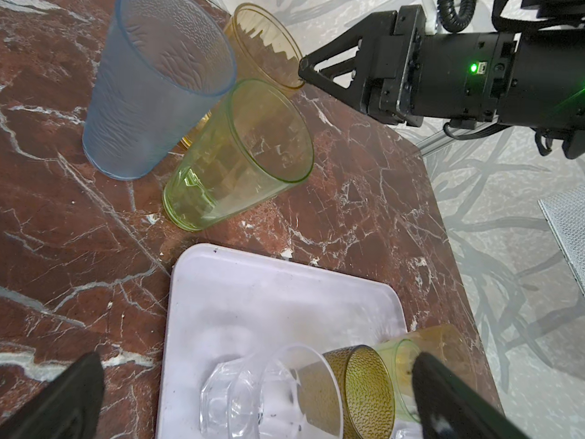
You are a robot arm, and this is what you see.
How far in front of the tool tip does the pale lilac tray at pixel (251, 294) sit along the gripper's axis, ignoring sideways offset, in meters? Answer in a sentence.

Ignoring sideways offset, the pale lilac tray at pixel (251, 294) is ahead of the fingertips along the gripper's pointing direction by 0.186 m.

What is the lateral distance, with direction, from the gripper tips to the pale lilac tray at pixel (251, 294), in meters? Answer in a sentence.

The side offset from the fingertips to the pale lilac tray at pixel (251, 294) works out to 0.009 m to the left.

